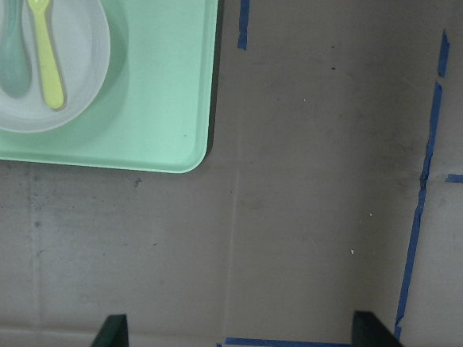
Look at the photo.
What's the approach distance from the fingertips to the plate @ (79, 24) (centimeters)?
27.8 cm
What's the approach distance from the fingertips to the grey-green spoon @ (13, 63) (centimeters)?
28.2 cm
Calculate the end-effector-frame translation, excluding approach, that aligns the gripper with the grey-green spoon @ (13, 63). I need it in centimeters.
24.1 cm to the left; 17.8 cm up
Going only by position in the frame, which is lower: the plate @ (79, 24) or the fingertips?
the fingertips
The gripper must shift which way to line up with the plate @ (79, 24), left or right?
left
